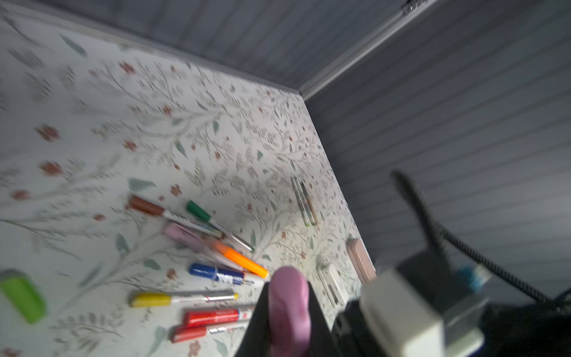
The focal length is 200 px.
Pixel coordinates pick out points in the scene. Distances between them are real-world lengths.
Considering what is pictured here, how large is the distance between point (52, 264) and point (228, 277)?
0.189 meters

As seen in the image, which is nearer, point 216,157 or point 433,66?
point 216,157

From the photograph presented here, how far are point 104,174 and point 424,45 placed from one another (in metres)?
0.852

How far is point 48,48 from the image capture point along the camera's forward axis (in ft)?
0.809

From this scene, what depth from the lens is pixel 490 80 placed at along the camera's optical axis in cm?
56.1

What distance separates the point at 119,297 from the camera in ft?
0.724

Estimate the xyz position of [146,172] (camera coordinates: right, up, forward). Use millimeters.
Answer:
(-198, 9, 284)

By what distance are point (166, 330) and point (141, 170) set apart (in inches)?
7.69

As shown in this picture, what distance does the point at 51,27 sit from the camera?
10.06 inches

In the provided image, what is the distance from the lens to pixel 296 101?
2.465 ft

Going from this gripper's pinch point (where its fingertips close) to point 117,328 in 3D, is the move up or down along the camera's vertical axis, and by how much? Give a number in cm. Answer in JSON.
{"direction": "down", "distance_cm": 9.8}

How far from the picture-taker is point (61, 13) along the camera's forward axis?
279 mm

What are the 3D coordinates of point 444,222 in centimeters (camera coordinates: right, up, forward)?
(53.8, -13.8, 67.9)

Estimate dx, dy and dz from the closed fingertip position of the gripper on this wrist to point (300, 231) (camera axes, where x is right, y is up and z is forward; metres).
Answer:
(0.039, -0.073, 0.413)

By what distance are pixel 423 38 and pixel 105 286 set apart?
0.909 m

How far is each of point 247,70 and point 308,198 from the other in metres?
0.396

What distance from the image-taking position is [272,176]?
0.495 metres

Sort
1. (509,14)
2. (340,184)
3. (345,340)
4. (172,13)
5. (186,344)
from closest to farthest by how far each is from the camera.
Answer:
(345,340), (186,344), (172,13), (509,14), (340,184)

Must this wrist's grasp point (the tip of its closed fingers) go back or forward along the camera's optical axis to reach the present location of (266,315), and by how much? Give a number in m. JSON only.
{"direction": "back", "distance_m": 0.023}

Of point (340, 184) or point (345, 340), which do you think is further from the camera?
point (340, 184)

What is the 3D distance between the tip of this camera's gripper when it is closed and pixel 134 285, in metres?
0.235

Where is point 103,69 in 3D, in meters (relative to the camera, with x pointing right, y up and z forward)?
(-0.261, 0.146, 0.286)

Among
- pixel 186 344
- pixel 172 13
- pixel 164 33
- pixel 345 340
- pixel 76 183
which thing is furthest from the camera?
pixel 164 33

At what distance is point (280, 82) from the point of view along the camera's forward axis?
0.738 meters

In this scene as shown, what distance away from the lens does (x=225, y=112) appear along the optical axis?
1.464 feet

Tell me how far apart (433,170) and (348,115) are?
34.5 centimetres

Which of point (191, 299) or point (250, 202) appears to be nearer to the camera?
point (191, 299)
